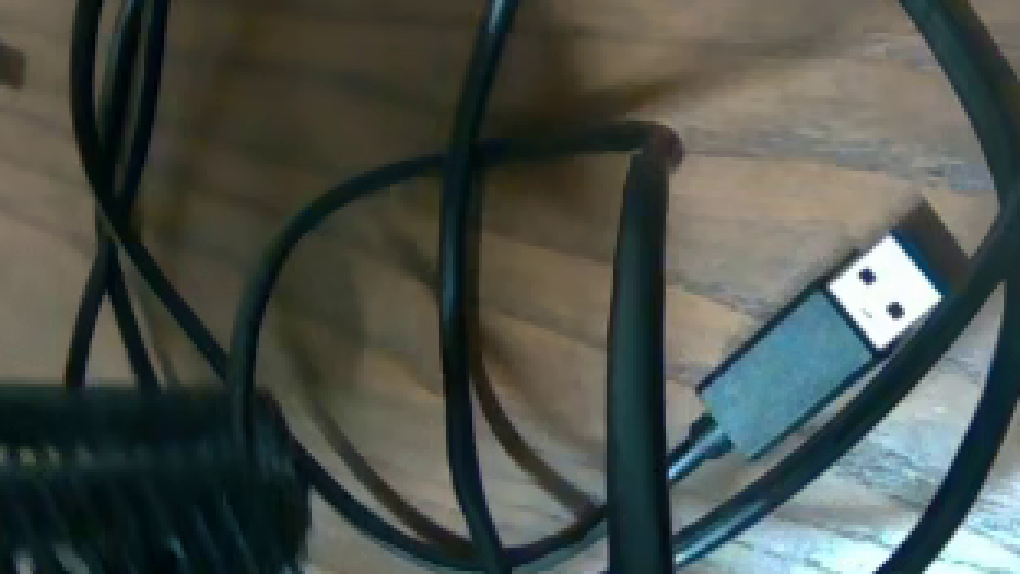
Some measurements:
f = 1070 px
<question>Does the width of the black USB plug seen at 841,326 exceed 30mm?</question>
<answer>no</answer>
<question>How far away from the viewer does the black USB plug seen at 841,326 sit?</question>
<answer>It's about 150mm away.</answer>
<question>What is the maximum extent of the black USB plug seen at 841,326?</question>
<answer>Around 40mm, longest side.</answer>
